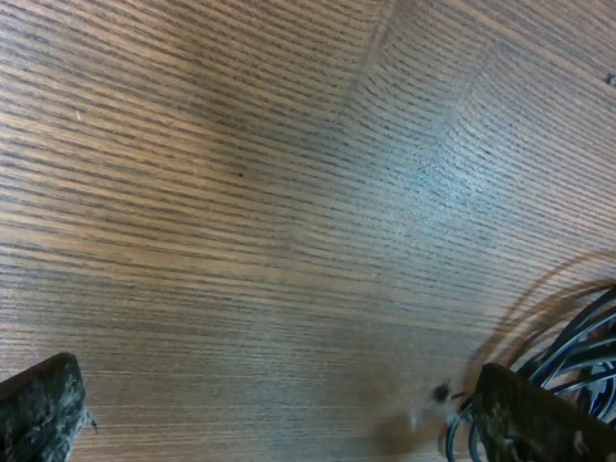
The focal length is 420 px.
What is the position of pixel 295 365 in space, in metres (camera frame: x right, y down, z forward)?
(-0.005, 0.051, 0.158)

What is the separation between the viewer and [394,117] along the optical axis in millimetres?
127

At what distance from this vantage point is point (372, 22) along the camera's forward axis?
11.1 cm

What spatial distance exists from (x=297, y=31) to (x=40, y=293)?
0.097 metres

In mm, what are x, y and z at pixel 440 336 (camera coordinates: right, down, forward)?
(57, 46, 184)

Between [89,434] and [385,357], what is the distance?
4.53 inches

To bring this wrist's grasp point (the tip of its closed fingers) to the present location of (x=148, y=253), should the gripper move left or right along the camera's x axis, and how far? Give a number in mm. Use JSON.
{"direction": "left", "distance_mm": 39}

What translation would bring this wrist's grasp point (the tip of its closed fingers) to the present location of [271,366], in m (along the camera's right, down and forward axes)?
(-0.007, 0.016, 0.059)

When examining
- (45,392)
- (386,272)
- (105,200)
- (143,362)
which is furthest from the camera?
(386,272)

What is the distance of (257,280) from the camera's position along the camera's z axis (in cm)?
13.4

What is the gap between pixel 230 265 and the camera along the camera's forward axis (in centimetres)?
12.7

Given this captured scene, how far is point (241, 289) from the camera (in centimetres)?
13.3

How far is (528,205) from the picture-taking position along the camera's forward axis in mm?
167

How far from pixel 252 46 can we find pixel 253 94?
11 millimetres

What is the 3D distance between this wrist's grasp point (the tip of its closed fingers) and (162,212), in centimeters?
5.4

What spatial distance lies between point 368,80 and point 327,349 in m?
0.098

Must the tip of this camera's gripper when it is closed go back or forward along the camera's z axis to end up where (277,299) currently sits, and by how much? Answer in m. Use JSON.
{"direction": "forward", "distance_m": 0.046}

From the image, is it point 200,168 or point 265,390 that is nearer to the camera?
point 200,168

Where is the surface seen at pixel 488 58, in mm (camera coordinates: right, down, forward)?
(55, -53, 130)

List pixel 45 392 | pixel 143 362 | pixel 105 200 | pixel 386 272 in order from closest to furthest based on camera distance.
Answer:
pixel 45 392 < pixel 105 200 < pixel 143 362 < pixel 386 272

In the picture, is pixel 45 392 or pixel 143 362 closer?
pixel 45 392

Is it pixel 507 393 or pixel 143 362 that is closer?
pixel 507 393

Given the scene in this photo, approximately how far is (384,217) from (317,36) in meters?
0.062

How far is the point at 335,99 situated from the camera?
117 millimetres

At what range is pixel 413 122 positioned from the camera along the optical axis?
0.130 metres

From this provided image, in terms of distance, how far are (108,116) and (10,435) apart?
0.226ft

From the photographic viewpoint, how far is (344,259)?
144 millimetres
